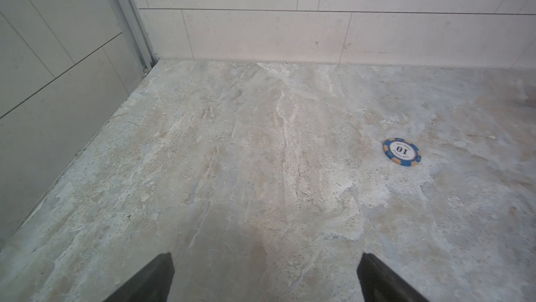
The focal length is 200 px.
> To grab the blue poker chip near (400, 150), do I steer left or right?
right
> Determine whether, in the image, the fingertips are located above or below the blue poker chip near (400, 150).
below
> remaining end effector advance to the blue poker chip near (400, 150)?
0.149 metres
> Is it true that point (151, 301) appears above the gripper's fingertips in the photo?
no
